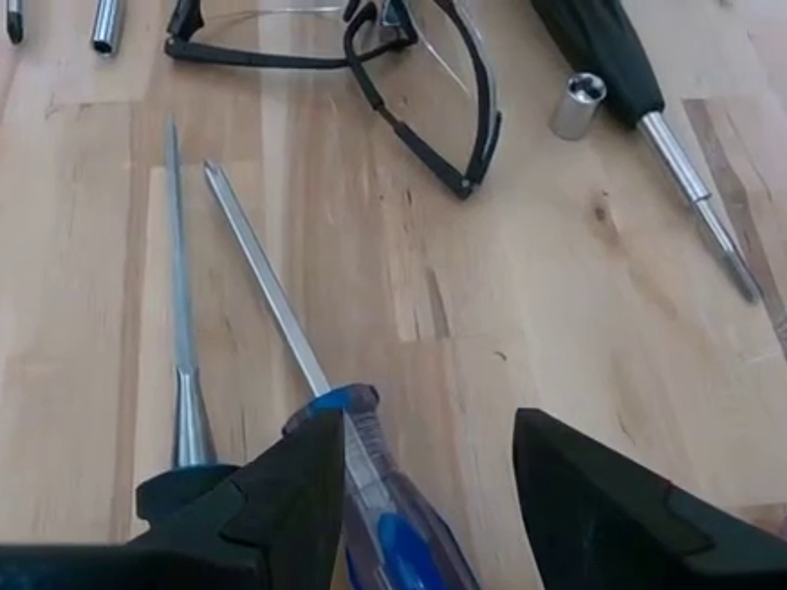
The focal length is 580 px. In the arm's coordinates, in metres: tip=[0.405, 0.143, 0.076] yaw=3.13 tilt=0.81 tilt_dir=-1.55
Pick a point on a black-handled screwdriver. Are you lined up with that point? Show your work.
Black-handled screwdriver: pixel (596, 44)
Going straight down, the gripper lands at: (421, 485)
Gap right in the image ≈ 0.076 m
Gap up in the image ≈ 0.174 m
Image right, in the arm's axes = (cos(yaw), sin(yaw)) = (cos(3.13), sin(3.13)) = (-1.000, 0.012)
Image up, in the arm's axes = (-sin(yaw), cos(yaw)) = (-0.012, -1.000)
Move = gap right · image right + gap up · image up = 0.076 · (-1.000, 0.012) + 0.174 · (-0.012, -1.000) = (-0.078, -0.173) m
Target = tip + move = (0.405, 0.143) + (-0.078, -0.173) = (0.327, -0.030) m
Length of the move = √((-0.078)² + (-0.173)²) = 0.190 m
Lined up (within 0.02 m)? 0.190 ≥ 0.02, so no
